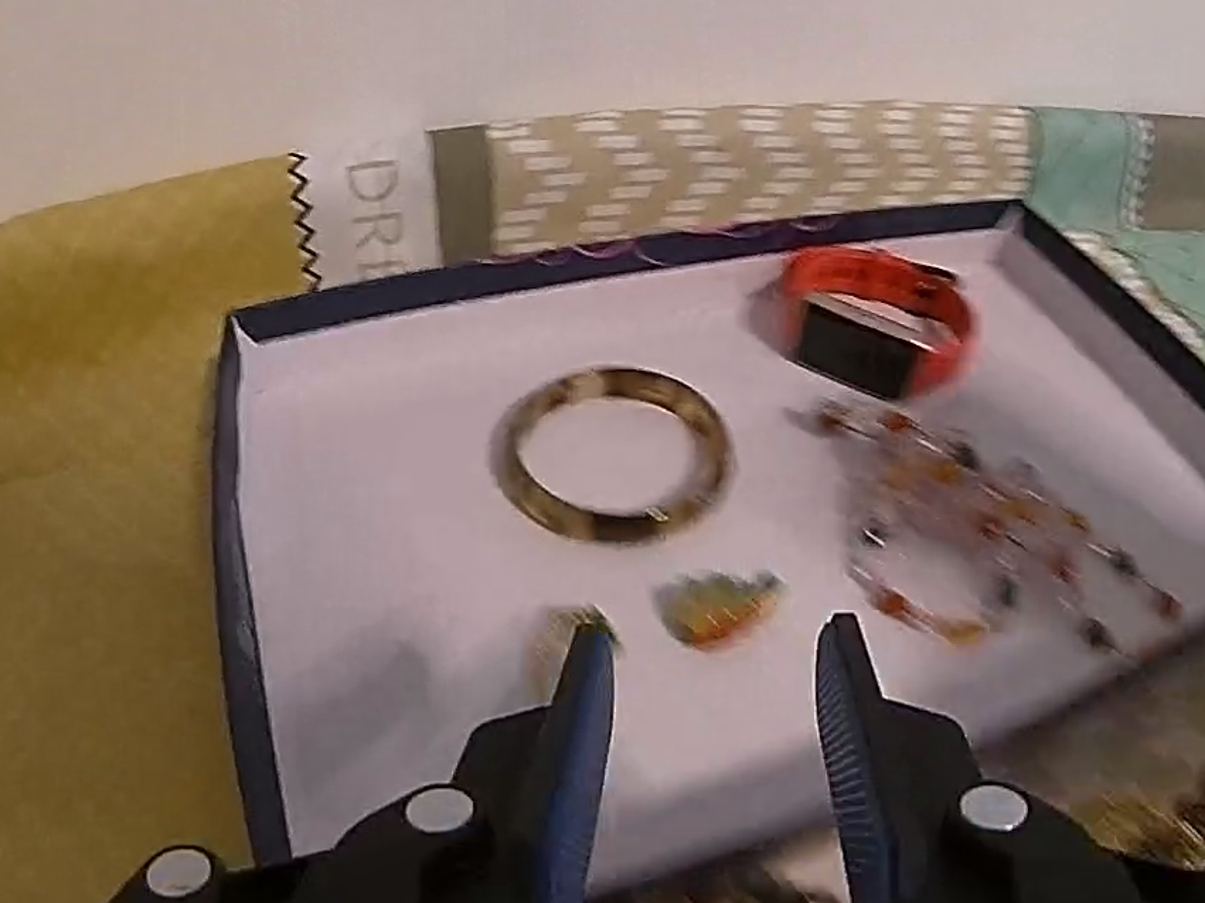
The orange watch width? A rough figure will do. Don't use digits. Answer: Six centimetres
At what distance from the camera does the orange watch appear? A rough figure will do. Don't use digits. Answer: Twenty-six centimetres
